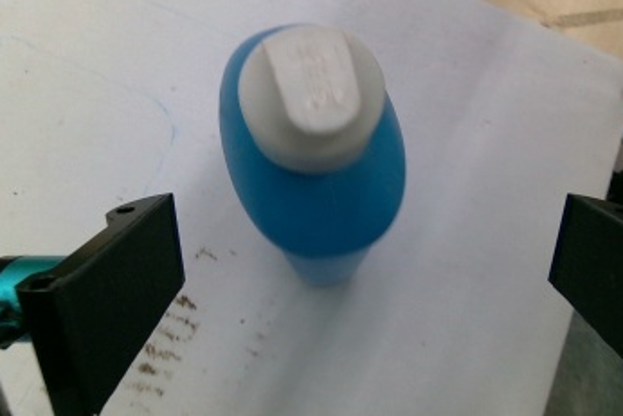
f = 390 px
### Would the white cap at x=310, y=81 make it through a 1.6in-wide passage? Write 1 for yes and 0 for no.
1

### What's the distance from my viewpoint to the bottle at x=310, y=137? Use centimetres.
roughly 8cm

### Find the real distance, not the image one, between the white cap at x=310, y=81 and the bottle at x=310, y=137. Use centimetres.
roughly 1cm

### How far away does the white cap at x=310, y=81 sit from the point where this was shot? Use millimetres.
roughly 77mm

